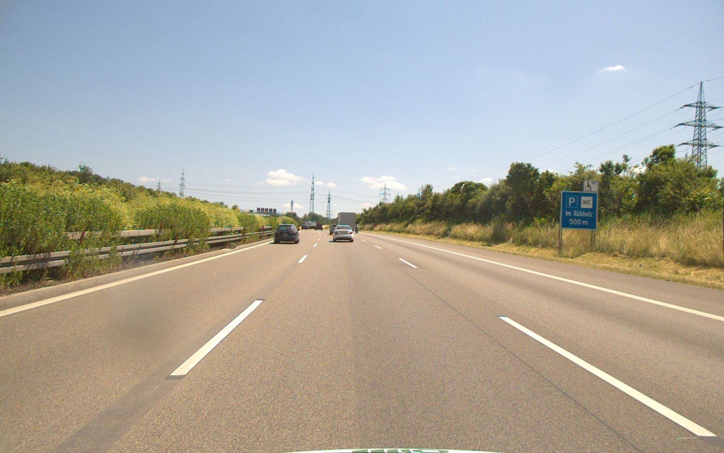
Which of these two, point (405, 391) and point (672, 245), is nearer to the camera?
point (405, 391)

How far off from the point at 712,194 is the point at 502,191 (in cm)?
3451

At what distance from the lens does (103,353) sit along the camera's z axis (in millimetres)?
7104

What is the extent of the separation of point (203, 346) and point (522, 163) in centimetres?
4693

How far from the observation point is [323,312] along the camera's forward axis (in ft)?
35.1

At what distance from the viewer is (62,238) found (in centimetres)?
1320

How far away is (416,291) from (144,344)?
25.5ft

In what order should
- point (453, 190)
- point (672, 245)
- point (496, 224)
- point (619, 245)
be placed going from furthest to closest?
point (453, 190) → point (496, 224) → point (619, 245) → point (672, 245)

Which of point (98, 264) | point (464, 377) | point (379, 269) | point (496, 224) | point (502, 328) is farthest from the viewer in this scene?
point (496, 224)

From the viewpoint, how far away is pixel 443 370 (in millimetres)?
6525

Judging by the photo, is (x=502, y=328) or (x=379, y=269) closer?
(x=502, y=328)

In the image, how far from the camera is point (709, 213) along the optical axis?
27244 millimetres

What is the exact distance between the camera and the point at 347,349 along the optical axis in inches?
297

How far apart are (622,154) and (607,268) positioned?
16.9m

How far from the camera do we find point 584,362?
703 centimetres

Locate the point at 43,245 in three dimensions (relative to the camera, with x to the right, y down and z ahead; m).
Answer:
(-6.77, 0.46, 12.69)

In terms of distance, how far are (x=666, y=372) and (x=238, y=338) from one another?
17.1 feet

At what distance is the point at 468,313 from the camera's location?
1076cm

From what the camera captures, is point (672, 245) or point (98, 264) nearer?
point (98, 264)

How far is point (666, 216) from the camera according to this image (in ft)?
100

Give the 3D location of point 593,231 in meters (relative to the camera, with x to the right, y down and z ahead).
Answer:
(12.96, 0.51, 35.01)

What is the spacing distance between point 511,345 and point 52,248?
34.3 feet

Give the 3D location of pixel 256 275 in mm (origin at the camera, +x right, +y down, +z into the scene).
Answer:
(-3291, 1488, 18052)
